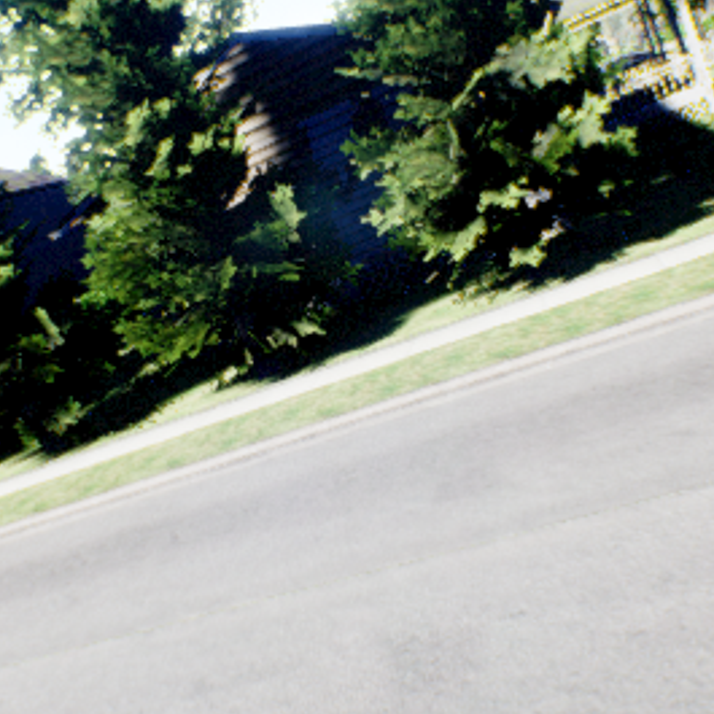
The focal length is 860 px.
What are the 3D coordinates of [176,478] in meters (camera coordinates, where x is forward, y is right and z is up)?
(12.82, -2.74, -1.79)

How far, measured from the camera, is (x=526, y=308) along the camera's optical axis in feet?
44.8

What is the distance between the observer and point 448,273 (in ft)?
64.2

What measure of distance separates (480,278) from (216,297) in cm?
561

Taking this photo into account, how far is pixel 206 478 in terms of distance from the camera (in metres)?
12.3

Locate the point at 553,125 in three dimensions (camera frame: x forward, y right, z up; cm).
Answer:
(1392, 311, 375)

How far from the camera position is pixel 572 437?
8596 millimetres

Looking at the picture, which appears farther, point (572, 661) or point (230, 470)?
point (230, 470)

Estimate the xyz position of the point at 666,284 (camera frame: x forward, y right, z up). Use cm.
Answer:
(1185, 413, 101)

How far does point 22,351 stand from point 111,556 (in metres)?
8.50

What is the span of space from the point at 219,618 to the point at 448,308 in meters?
9.58

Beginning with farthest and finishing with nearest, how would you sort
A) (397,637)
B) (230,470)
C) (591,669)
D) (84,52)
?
(84,52) > (230,470) > (397,637) > (591,669)

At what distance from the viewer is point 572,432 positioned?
343 inches

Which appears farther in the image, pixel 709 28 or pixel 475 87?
pixel 709 28

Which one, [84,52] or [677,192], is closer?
[84,52]

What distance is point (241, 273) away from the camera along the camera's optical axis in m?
16.8

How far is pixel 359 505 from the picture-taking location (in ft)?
29.9

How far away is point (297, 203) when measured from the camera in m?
16.1

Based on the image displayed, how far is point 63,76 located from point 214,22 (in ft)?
191

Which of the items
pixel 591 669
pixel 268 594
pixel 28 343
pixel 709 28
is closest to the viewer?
pixel 591 669

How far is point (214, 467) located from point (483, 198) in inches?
239

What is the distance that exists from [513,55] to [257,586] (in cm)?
958

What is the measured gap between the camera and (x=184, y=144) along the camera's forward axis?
15.5 metres
